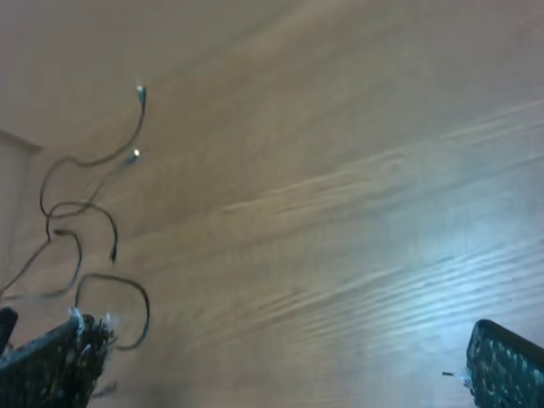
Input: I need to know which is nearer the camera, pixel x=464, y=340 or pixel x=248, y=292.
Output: Should be pixel x=464, y=340.
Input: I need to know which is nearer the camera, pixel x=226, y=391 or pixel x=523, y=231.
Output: Should be pixel x=523, y=231.
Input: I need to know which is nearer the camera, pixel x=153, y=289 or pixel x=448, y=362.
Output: Should be pixel x=448, y=362.
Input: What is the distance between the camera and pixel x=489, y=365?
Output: That's 0.083 m.
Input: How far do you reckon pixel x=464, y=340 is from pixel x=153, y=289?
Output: Best guess: 0.508 m.
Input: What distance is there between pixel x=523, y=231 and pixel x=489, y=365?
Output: Close to 0.385 m.
